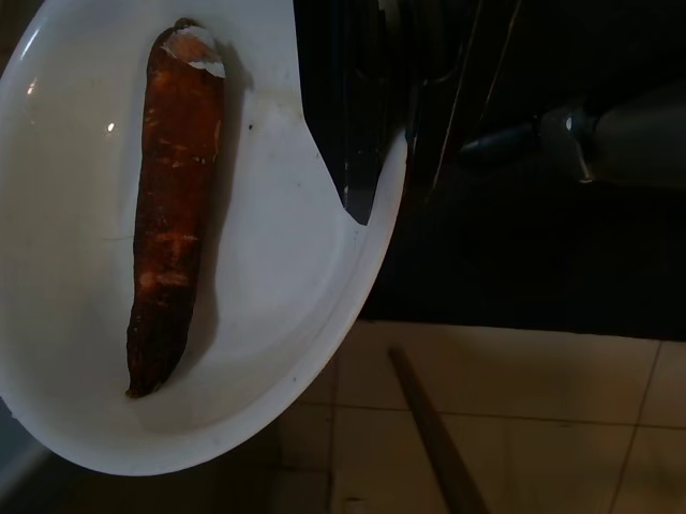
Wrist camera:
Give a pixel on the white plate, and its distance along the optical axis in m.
[279, 321], 0.123m

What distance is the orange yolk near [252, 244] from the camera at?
I don't see an orange yolk.

